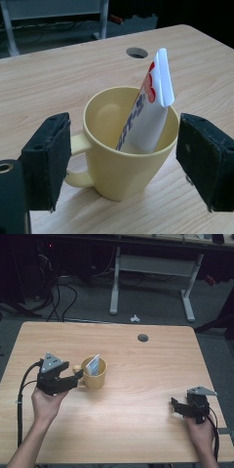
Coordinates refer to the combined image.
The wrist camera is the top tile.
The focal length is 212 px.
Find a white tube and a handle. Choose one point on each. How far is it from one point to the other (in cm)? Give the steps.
White tube: at (147, 104), depth ≈ 13.7 cm
Handle: at (80, 178), depth ≈ 22.1 cm
Gap across the image ≈ 9.0 cm
Depth gap = 22.1 - 13.7 = 8.4 cm
Total distance = √(gap across the image² + depth gap²) = √(9.0² + 8.4²) = 12.3 cm
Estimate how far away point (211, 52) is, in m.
0.510
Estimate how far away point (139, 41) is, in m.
0.516
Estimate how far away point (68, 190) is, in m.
0.240
